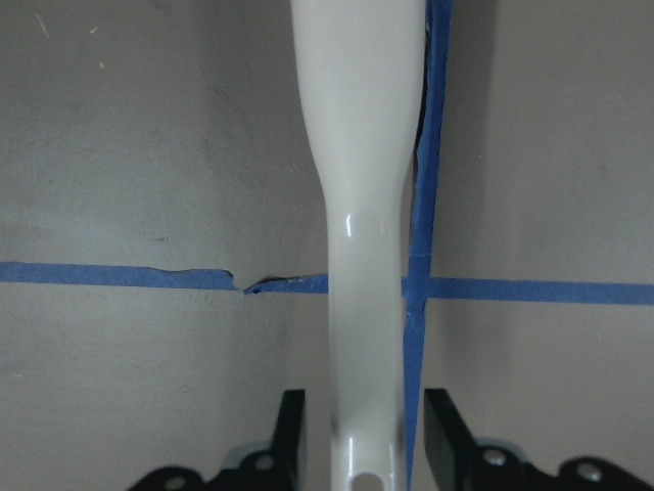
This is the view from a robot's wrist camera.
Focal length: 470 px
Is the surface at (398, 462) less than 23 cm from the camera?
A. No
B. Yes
B
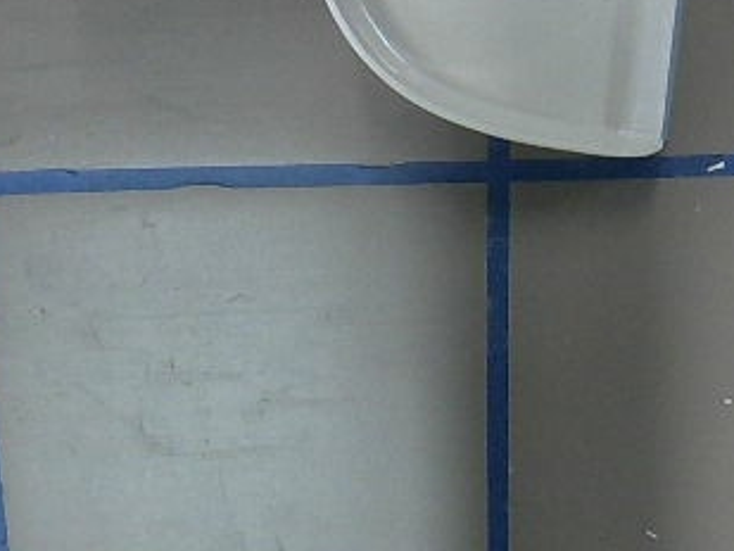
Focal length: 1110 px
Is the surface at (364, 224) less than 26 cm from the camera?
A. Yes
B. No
B
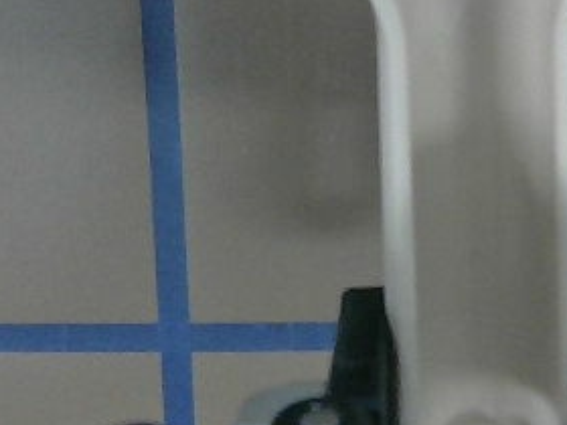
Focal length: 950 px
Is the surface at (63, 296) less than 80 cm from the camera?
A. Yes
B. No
A
